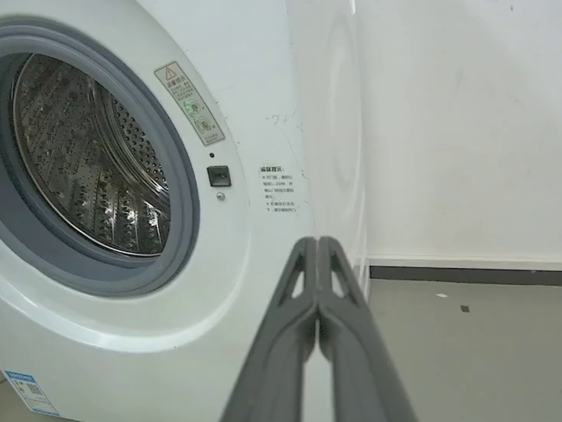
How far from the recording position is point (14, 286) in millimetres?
583

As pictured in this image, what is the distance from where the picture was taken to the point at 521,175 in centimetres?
76.1

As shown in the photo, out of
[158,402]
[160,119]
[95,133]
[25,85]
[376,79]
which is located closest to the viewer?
[160,119]

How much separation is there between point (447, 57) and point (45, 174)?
2.433ft

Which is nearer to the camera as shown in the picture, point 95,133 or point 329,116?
point 329,116

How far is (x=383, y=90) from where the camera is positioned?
778mm

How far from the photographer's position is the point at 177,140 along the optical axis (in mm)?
394

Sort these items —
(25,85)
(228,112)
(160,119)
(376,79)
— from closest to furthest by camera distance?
(228,112) < (160,119) < (25,85) < (376,79)

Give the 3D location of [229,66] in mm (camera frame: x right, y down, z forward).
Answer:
(-43, -120, 322)

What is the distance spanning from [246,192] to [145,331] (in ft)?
0.979

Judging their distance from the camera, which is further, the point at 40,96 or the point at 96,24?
the point at 40,96

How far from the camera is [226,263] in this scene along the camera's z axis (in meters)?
0.440

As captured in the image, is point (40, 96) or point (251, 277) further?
point (40, 96)

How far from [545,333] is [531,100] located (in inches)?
18.62

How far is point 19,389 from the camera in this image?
2.279 feet

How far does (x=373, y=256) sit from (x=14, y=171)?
0.746m

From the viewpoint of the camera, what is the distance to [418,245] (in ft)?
2.934

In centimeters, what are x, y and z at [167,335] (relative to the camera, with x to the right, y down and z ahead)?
(-15.7, 17.1, 52.4)

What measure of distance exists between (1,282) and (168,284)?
0.289 metres

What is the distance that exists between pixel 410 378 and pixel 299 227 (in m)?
0.495

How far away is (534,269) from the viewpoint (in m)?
0.823

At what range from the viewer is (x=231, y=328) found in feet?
1.497

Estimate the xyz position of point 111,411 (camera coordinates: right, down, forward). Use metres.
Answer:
(-0.288, 0.340, 0.638)
